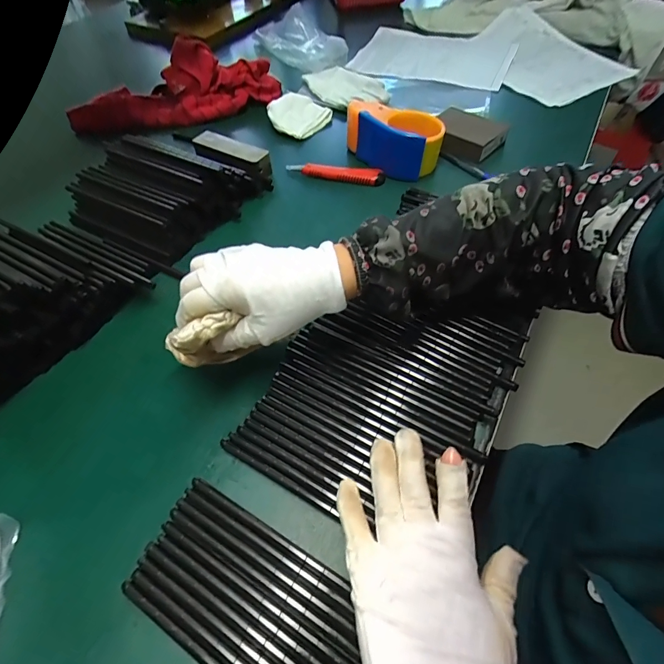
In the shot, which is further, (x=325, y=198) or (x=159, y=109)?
(x=159, y=109)

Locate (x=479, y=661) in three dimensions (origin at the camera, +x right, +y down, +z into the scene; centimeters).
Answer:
(7.5, 16.7, 18.8)

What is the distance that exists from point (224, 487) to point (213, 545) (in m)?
0.039

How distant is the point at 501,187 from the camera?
0.264 metres

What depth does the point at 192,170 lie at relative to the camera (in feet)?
1.467

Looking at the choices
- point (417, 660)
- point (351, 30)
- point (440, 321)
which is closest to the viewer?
point (417, 660)

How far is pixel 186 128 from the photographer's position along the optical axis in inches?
24.65

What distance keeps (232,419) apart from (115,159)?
40.9 centimetres

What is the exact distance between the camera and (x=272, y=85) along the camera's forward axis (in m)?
0.672

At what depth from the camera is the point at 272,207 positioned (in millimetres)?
508

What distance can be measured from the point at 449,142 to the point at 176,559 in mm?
572

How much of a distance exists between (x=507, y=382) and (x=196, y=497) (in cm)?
26.1

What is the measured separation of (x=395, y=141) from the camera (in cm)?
47.2

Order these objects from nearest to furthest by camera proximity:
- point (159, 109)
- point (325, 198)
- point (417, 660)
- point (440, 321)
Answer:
1. point (417, 660)
2. point (440, 321)
3. point (325, 198)
4. point (159, 109)

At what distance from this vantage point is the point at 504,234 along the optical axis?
0.848ft

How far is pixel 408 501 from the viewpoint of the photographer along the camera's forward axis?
0.804 ft

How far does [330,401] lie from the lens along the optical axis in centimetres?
31.1

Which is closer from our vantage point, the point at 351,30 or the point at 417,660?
the point at 417,660

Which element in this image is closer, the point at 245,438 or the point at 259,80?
the point at 245,438

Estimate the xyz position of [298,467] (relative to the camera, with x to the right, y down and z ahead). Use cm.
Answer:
(-2.5, 10.2, 28.0)

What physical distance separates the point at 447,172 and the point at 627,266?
347 mm

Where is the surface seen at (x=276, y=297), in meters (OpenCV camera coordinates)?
(-0.038, -0.024, 0.257)

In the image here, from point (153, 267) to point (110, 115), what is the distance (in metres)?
0.393
